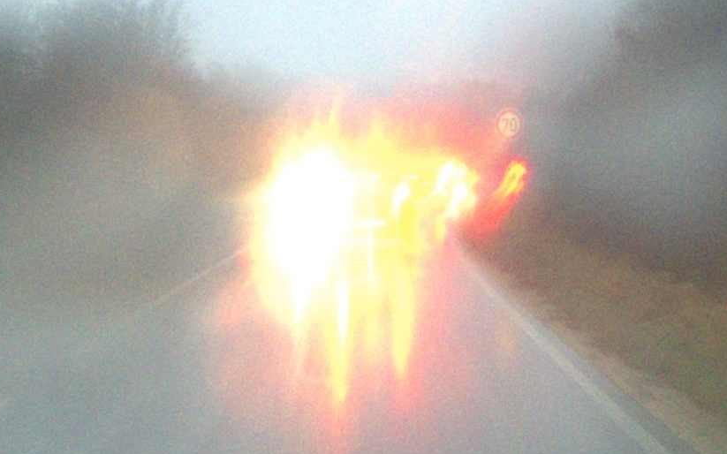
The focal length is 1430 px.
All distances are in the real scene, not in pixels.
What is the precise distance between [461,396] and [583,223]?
8778 mm

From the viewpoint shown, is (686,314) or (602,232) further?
(602,232)

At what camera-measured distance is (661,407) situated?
31.7ft

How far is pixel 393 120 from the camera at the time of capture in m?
34.1

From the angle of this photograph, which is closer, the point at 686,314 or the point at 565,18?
the point at 686,314

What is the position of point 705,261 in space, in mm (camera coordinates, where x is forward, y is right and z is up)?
(25734, 6185, -602)

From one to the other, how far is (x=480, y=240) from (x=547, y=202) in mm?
1791

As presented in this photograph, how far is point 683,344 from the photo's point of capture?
1254cm

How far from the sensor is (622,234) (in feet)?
125

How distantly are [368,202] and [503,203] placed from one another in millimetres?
8707

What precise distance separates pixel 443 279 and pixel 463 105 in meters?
4.01

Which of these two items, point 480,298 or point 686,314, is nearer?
point 686,314

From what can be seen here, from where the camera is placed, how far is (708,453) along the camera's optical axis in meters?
7.98

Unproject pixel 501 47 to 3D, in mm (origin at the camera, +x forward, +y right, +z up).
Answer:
(33967, 3307, 4103)

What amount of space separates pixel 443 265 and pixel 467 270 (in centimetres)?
59

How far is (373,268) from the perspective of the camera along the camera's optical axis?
26157 millimetres

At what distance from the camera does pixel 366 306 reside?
85.7 ft

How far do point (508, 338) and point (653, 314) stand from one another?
18.9m

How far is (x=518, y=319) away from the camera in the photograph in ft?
112

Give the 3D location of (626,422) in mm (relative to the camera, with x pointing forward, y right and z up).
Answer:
(9071, 1668, -1177)

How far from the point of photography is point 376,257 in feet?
85.8
